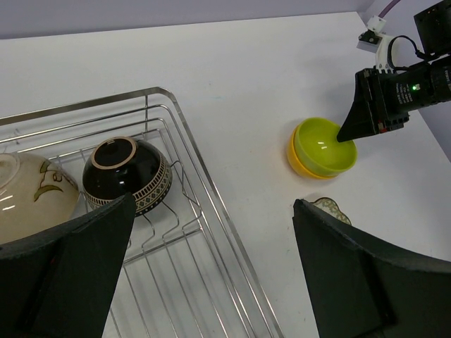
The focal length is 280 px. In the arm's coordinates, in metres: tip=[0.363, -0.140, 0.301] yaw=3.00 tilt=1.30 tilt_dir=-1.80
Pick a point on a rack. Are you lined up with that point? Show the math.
Rack: at (188, 283)
Spot straight below the gripper: (161, 255)
Gap right in the picture ≈ 0.043 m
Gap up in the picture ≈ -0.036 m
Picture right, in the arm's axes = (cos(yaw), sin(yaw)) = (cos(3.00), sin(3.00)) = (-0.990, 0.141)
Picture up, in the arm's axes = (-sin(yaw), cos(yaw)) = (-0.141, -0.990)
Move = gap right * picture right + gap up * picture up = 0.043 * (-0.990, 0.141) + (-0.036) * (-0.141, -0.990) = (-0.037, 0.042) m
Goal = tip + move = (0.363, -0.140) + (-0.037, 0.042) = (0.326, -0.098) m
Length of the move = sqrt((-0.037)^2 + 0.042^2) = 0.056 m
Lined up (within 0.02 m)? 0.056 >= 0.02, so no
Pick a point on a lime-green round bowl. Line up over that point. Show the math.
Lime-green round bowl: at (328, 158)
Spot straight below the gripper: (161, 255)
Gap right in the picture ≈ 0.277 m
Gap up in the picture ≈ 0.178 m
Picture right, in the arm's axes = (cos(yaw), sin(yaw)) = (cos(3.00), sin(3.00)) = (-0.990, 0.141)
Picture up, in the arm's axes = (-sin(yaw), cos(yaw)) = (-0.141, -0.990)
Move = gap right * picture right + gap up * picture up = 0.277 * (-0.990, 0.141) + 0.178 * (-0.141, -0.990) = (-0.299, -0.137) m
Goal = tip + move = (0.363, -0.140) + (-0.299, -0.137) = (0.064, -0.277) m
Length of the move = sqrt((-0.299)^2 + (-0.137)^2) = 0.329 m
Lined up to begin with (within 0.02 m)? 0.329 >= 0.02, so no
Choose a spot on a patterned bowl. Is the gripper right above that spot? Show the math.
Patterned bowl: at (124, 165)
Spot straight below the gripper: (161, 255)
Gap right in the picture ≈ -0.061 m
Gap up in the picture ≈ 0.084 m
Picture right, in the arm's axes = (cos(yaw), sin(yaw)) = (cos(3.00), sin(3.00)) = (-0.990, 0.141)
Picture up, in the arm's axes = (-sin(yaw), cos(yaw)) = (-0.141, -0.990)
Move = gap right * picture right + gap up * picture up = -0.061 * (-0.990, 0.141) + 0.084 * (-0.141, -0.990) = (0.049, -0.092) m
Goal = tip + move = (0.363, -0.140) + (0.049, -0.092) = (0.412, -0.232) m
Length of the move = sqrt(0.049^2 + (-0.092)^2) = 0.104 m
Lined up (within 0.02 m)? 0.104 >= 0.02, so no
